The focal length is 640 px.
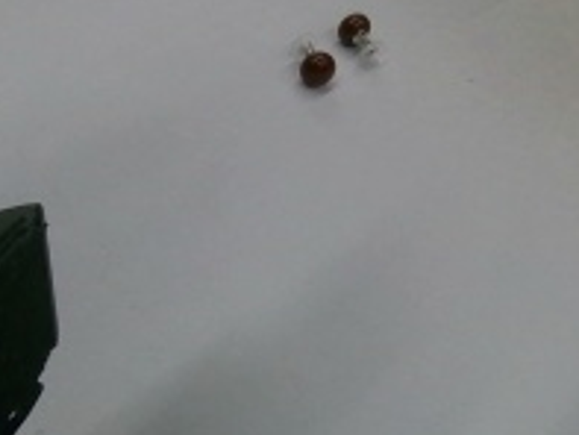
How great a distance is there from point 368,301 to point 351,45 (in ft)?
0.324

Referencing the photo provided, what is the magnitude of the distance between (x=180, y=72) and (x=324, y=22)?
0.190 ft

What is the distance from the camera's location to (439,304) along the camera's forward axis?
15.9cm

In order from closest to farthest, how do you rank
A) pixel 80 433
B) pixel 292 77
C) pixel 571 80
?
pixel 80 433 < pixel 292 77 < pixel 571 80

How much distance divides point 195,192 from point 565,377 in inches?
3.98

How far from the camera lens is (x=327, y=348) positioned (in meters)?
0.147

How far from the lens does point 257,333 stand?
147 millimetres

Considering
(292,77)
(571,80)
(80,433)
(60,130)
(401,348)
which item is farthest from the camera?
(571,80)

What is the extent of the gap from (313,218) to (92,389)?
0.227ft

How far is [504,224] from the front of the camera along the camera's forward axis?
178 millimetres

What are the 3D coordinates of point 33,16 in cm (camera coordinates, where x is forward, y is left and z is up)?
(20.2, 8.3, 6.6)

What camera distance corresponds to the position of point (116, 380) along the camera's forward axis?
135 mm

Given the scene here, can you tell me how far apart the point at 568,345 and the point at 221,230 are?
0.089 metres

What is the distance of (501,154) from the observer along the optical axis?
0.637 feet

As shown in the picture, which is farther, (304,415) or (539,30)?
(539,30)

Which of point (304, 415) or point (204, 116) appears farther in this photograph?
point (204, 116)

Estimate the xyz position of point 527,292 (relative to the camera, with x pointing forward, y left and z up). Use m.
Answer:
(0.165, -0.061, -0.019)

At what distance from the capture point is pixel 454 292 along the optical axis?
0.162 m

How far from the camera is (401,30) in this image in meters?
0.225

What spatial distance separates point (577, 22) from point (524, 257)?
12.4cm

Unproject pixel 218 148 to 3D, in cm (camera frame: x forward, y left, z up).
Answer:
(17.9, 2.0, 2.0)

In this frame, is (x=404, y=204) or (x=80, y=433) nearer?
(x=80, y=433)

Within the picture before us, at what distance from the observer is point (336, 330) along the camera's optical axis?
0.493ft
